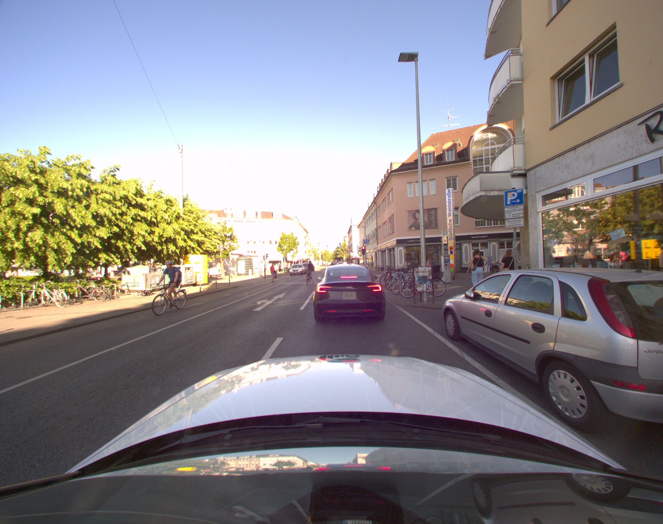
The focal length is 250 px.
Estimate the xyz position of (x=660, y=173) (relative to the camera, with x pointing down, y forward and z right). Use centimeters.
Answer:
(-176, 508, 665)

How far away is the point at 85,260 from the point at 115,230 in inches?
76.2

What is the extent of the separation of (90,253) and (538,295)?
59.6 ft

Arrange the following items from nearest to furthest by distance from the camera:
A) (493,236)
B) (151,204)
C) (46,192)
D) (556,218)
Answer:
(556,218)
(46,192)
(151,204)
(493,236)

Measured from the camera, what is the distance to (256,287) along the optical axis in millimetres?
17548

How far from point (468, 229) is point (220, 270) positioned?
32.0m

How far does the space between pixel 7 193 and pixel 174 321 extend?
939cm

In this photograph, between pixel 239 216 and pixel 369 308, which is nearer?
pixel 369 308

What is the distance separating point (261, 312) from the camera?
7825mm

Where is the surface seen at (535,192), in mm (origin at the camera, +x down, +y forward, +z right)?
(-2204, 8190, 6592)

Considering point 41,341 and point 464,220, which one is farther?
point 464,220

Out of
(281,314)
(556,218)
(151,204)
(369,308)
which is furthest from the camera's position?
(151,204)

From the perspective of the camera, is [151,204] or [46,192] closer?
[46,192]

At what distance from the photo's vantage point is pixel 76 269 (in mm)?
11796

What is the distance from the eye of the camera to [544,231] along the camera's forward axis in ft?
26.8

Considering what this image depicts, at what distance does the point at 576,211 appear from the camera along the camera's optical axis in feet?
26.9

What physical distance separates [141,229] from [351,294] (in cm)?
1512

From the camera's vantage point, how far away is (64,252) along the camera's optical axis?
10795 mm

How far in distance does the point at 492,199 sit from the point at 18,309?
61.7ft

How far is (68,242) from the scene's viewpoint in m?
10.9

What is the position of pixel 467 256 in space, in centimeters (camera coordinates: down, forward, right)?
(-41, 2470, 1307)

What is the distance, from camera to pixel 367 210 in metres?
47.1

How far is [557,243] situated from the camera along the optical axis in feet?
26.9
